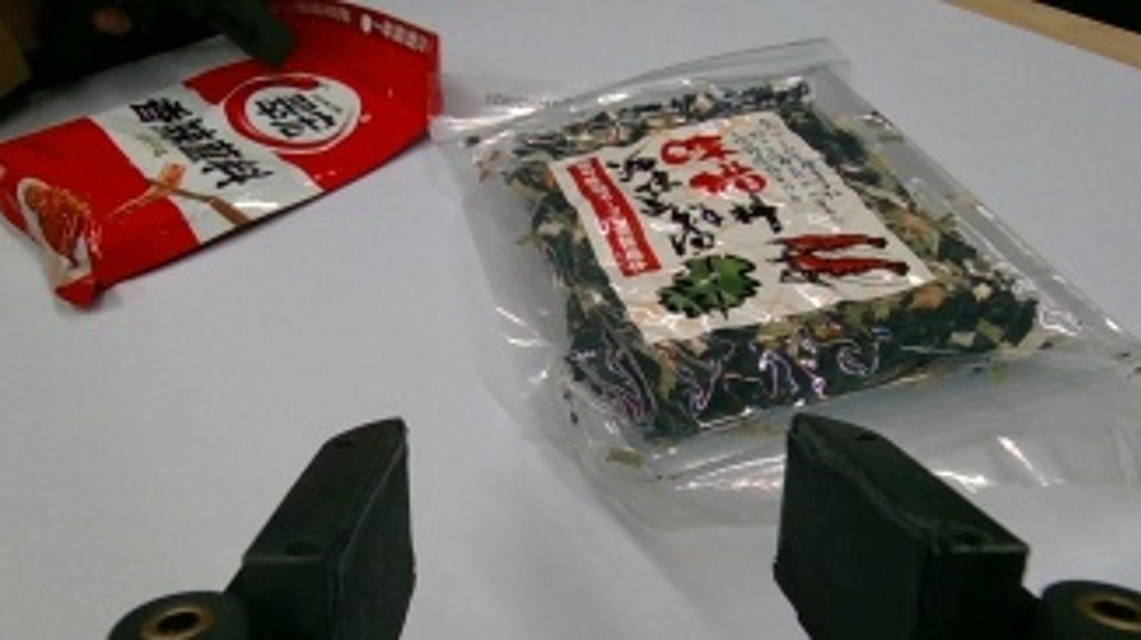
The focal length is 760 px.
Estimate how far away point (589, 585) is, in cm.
20.2
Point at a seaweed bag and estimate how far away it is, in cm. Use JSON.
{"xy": [750, 271], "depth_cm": 25.1}
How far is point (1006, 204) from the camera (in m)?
0.28
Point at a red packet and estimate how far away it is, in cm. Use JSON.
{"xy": [152, 176], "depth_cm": 33.6}
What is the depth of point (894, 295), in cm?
24.0
